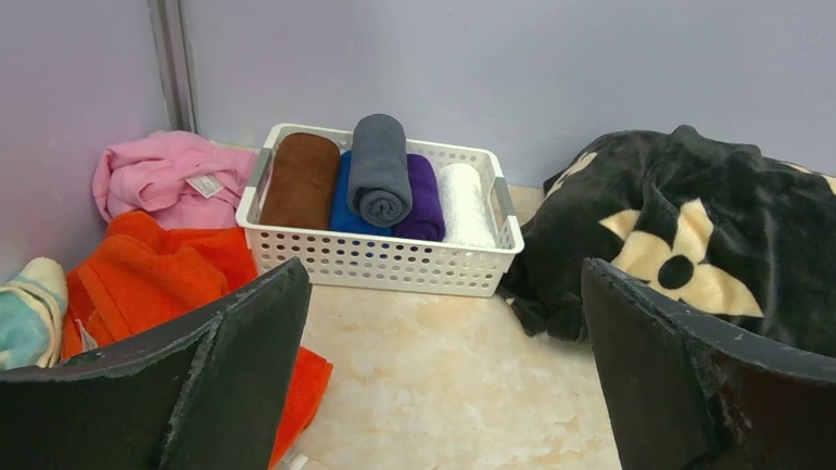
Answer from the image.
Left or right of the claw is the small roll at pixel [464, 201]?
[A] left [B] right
B
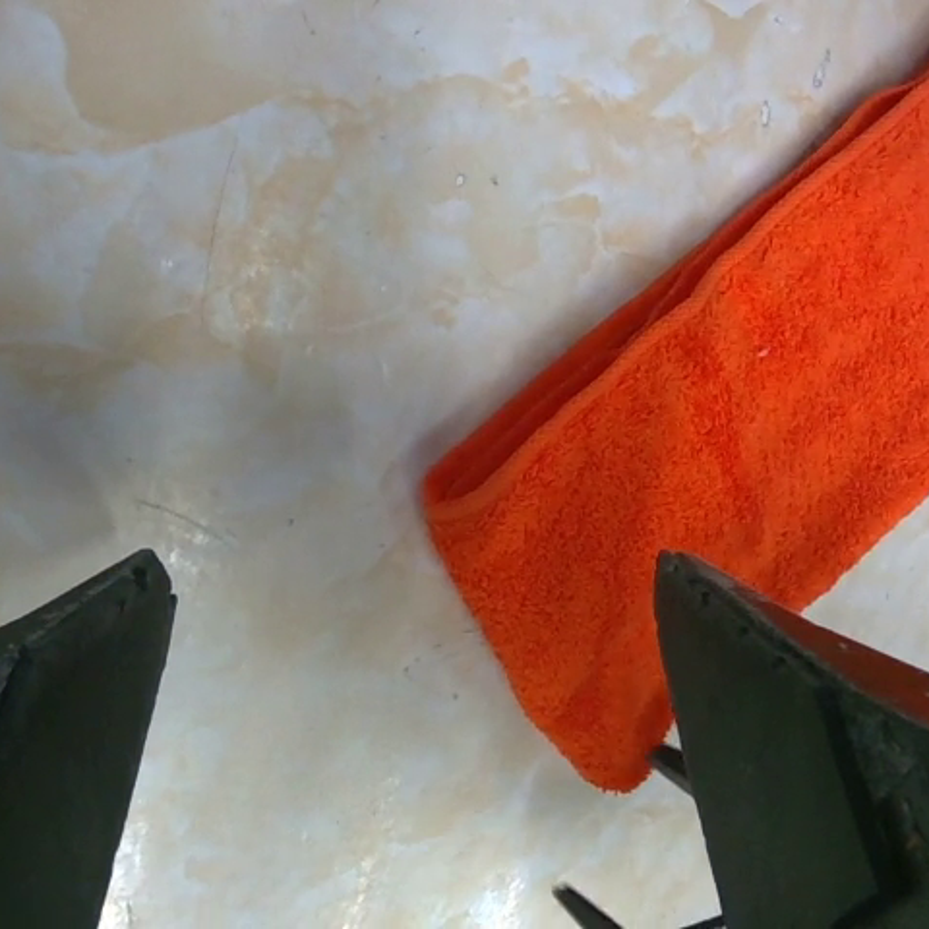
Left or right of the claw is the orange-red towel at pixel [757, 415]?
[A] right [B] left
A
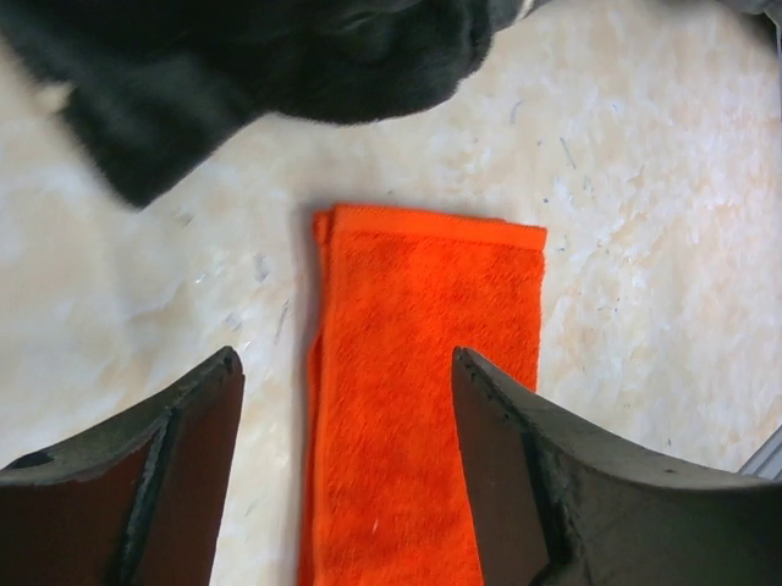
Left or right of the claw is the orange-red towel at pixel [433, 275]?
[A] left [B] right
B
